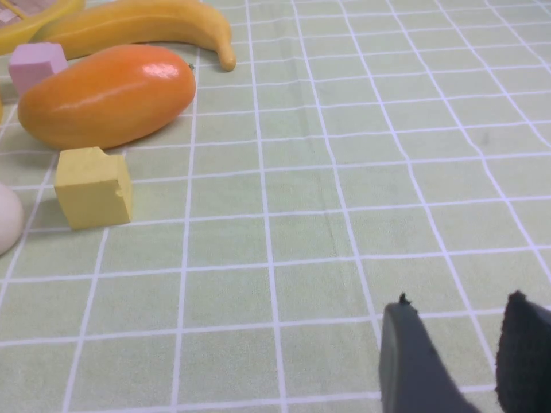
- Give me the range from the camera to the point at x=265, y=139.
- 375 mm.
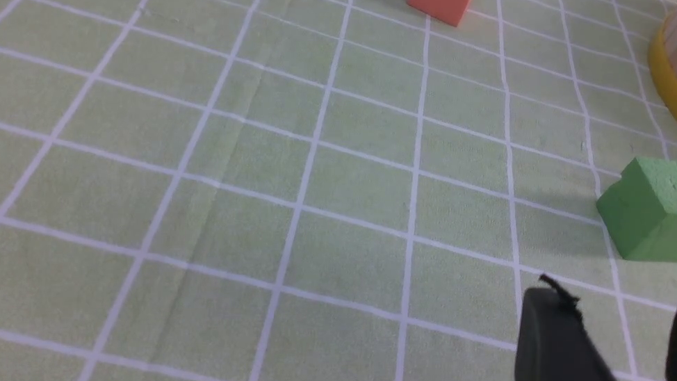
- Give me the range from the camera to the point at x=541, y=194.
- 296 mm.
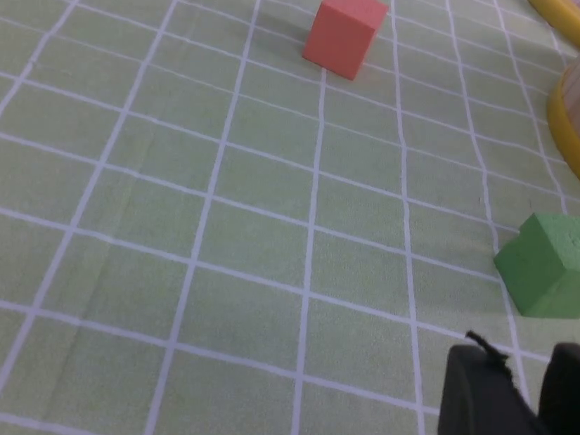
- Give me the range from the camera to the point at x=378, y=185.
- 323 mm.
